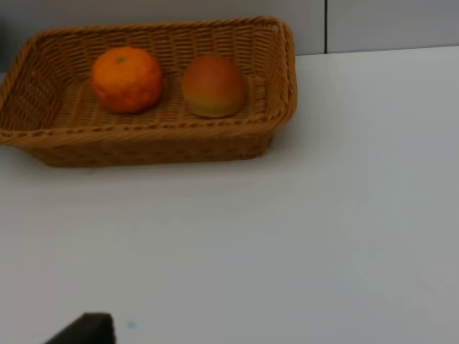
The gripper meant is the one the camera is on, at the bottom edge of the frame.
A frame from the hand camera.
Input: How far should the end effector advance along its axis to be level with the tan basket near (143, 146)?
[A] 28.1 in
[B] 8.8 in
[C] 15.7 in
[D] 4.9 in
Output: C
Input: Horizontal alignment with the tan basket near (143, 146) requires moving which way, left or right?
[A] right
[B] left
Output: B
